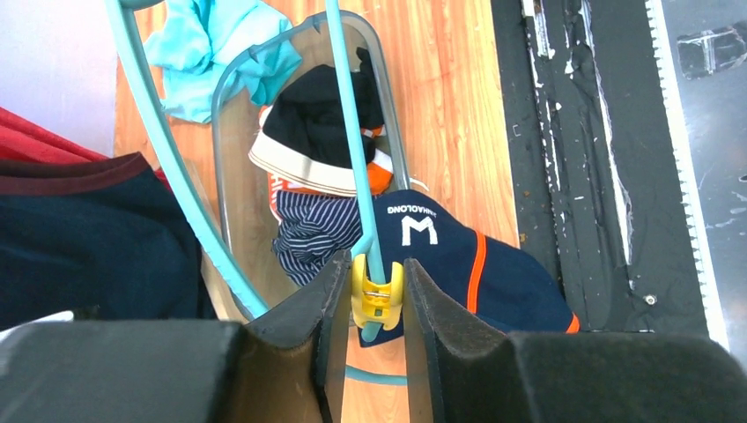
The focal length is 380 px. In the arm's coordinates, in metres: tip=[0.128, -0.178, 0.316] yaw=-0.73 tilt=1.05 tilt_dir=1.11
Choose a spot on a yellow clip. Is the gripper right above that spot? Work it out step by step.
Yellow clip: pixel (376, 295)
Going straight down, the gripper lands at: (487, 263)
Gap right in the image ≈ 0.001 m
Gap up in the image ≈ -0.012 m
Image right, in the arm's axes = (cos(yaw), sin(yaw)) = (cos(-0.73), sin(-0.73)) = (0.745, -0.667)
Image up, in the arm's axes = (-sin(yaw), cos(yaw)) = (0.667, 0.745)
Move = gap right × image right + gap up × image up = 0.001 × (0.745, -0.667) + (-0.012) × (0.667, 0.745) = (-0.007, -0.010) m
Target = tip + move = (0.128, -0.178) + (-0.007, -0.010) = (0.121, -0.188) m
Distance to move = √((-0.007)² + (-0.010)²) = 0.012 m
Lined up (within 0.02 m)? 0.012 < 0.02, so yes
